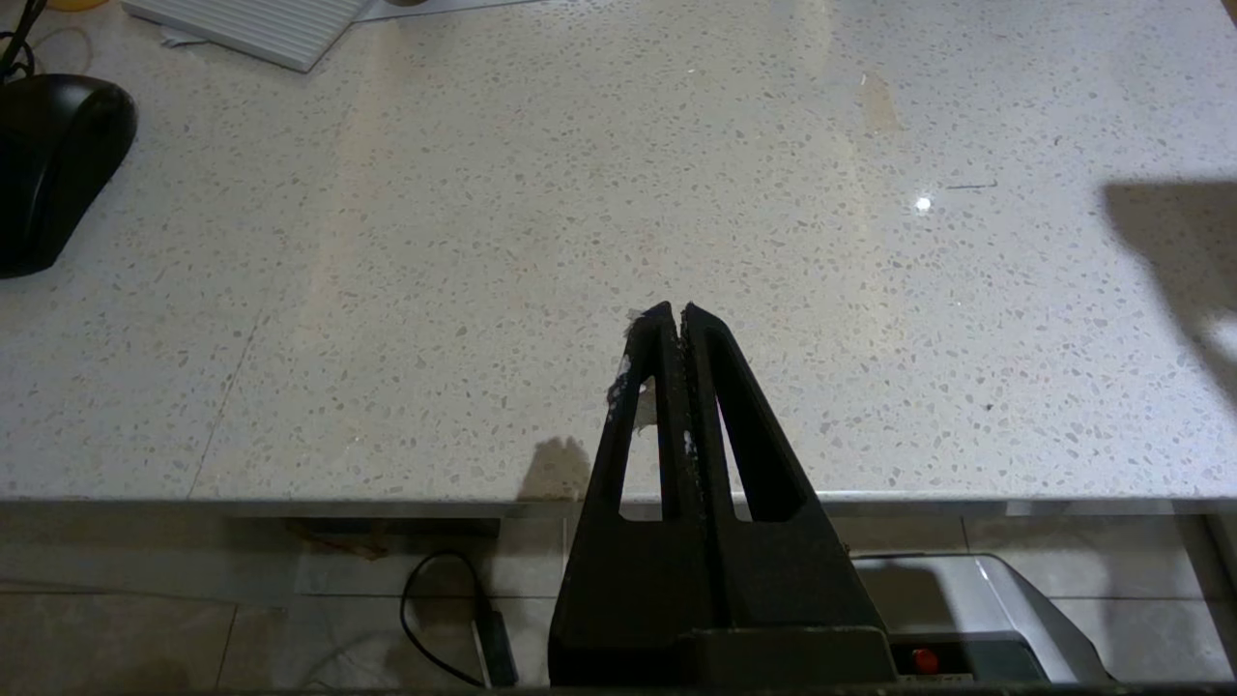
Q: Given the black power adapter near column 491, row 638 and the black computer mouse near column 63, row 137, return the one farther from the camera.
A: The black power adapter is the farther one.
